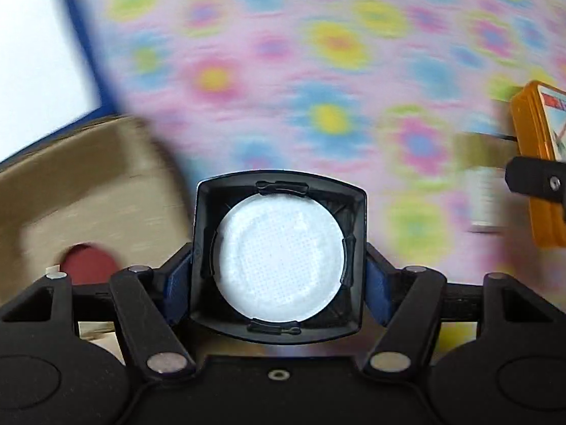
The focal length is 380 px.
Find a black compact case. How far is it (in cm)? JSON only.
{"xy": [219, 194], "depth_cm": 13.4}
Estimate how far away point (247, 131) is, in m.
0.302
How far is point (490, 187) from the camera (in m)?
0.276
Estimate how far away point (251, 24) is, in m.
0.330
